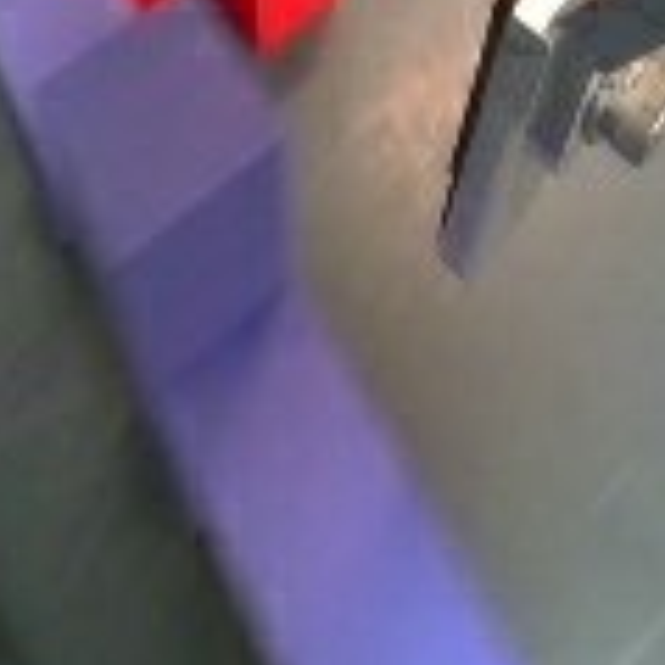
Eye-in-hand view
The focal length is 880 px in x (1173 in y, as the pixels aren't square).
closest to lens, the surface at x=539, y=360 or the surface at x=220, y=477: the surface at x=220, y=477
the surface at x=321, y=366 camera range: 15.7 cm
measured distance the surface at x=388, y=572 to the surface at x=220, y=477: 3.0 cm
real distance the surface at x=164, y=226 to the surface at x=237, y=69: 2.4 cm
true distance the surface at x=181, y=148 to the surface at x=539, y=360: 13.0 cm
the surface at x=164, y=226 distance from viewpoint: 12.6 cm
